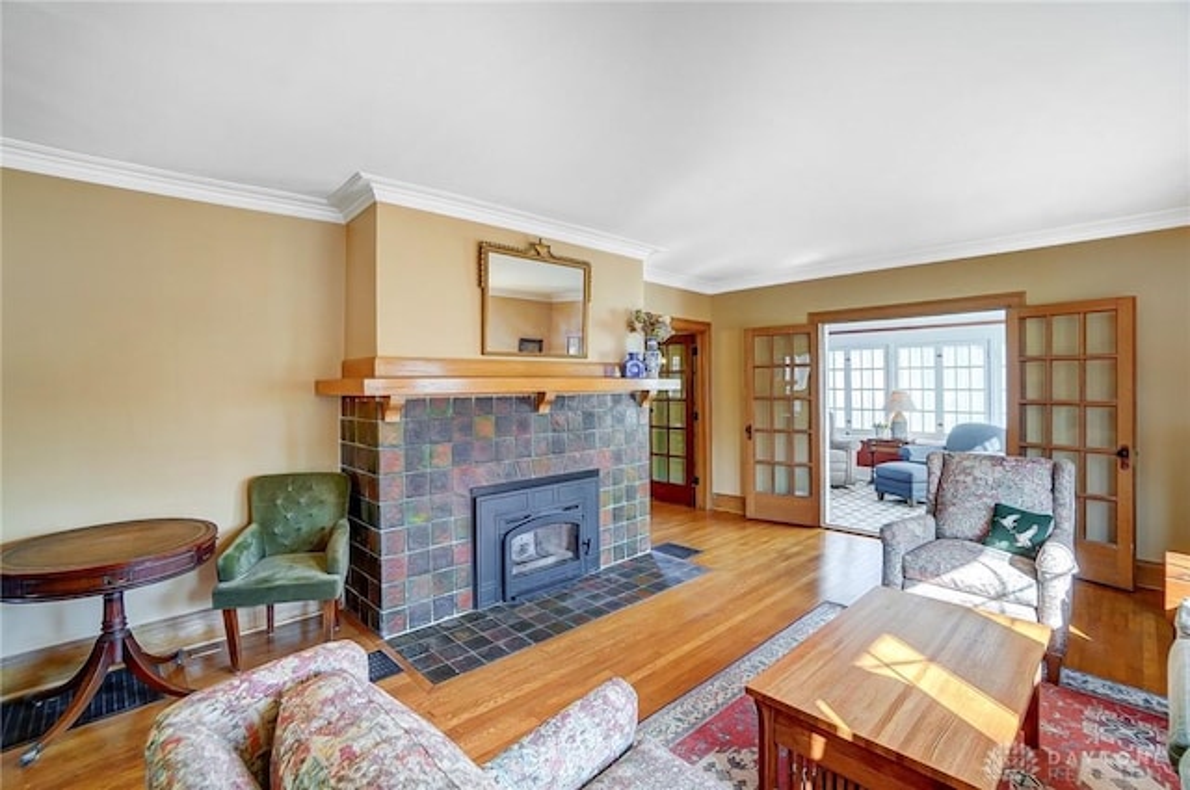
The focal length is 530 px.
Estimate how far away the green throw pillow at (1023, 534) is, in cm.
285.5
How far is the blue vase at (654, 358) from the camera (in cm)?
419.1
